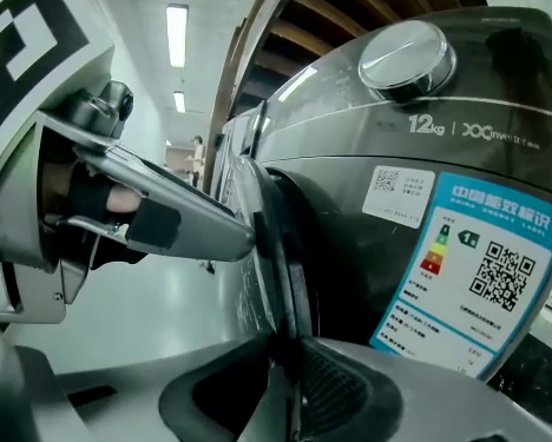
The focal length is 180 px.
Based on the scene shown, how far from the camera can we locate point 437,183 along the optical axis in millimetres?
77

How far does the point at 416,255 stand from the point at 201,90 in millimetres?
4445

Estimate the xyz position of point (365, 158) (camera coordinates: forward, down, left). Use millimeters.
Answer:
(121, -47, -64)

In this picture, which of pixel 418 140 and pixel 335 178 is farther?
pixel 335 178

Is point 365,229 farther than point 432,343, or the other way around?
point 365,229

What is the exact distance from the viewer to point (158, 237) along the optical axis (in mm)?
76

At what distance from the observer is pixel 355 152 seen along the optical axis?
0.129 m

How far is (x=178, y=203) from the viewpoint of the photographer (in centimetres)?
7.8

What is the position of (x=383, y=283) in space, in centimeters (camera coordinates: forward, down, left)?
(9.5, 3.7, -6.7)

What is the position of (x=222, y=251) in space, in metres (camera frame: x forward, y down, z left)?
(0.101, 0.017, 0.032)

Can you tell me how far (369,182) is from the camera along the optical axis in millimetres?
115

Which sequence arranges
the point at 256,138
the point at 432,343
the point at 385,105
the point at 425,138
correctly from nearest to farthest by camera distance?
1. the point at 432,343
2. the point at 425,138
3. the point at 385,105
4. the point at 256,138

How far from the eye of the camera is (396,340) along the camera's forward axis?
0.258 ft

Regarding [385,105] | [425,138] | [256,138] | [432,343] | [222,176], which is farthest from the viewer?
[222,176]

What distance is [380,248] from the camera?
0.101 meters

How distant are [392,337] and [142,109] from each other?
4.109m

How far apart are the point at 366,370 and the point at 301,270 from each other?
69 mm

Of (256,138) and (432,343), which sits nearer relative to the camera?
(432,343)

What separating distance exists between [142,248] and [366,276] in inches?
5.11

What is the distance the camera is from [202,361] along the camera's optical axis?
0.060 meters

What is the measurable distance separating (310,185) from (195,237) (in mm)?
119

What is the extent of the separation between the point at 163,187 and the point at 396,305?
0.137 metres

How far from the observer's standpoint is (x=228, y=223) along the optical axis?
9.8cm
